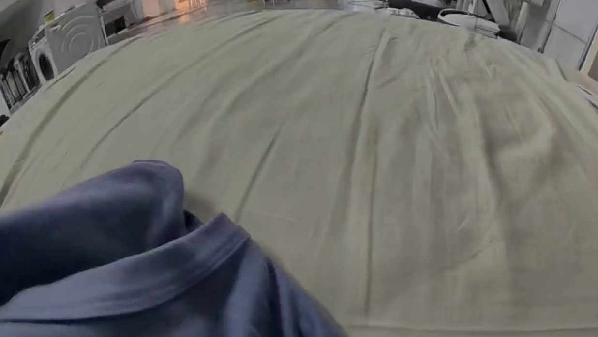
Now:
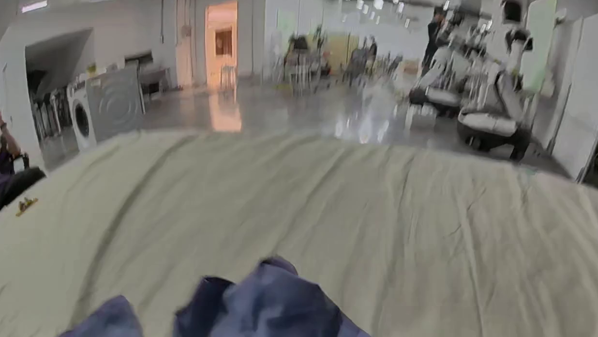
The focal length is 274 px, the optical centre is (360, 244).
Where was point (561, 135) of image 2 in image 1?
[550, 44]
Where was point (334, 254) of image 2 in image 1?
[221, 60]
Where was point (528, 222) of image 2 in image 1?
[453, 42]
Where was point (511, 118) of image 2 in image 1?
[495, 20]
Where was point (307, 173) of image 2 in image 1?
[227, 25]
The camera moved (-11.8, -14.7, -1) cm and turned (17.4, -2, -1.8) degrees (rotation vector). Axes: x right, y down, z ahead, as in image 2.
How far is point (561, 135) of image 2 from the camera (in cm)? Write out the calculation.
In image 1: (550, 44)
Lens distortion: too large to triangulate
Estimated depth ≈ 234.7 cm
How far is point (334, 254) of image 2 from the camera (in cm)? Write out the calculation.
In image 1: (221, 60)
Lens distortion: too large to triangulate
Estimated depth ≈ 31.7 cm
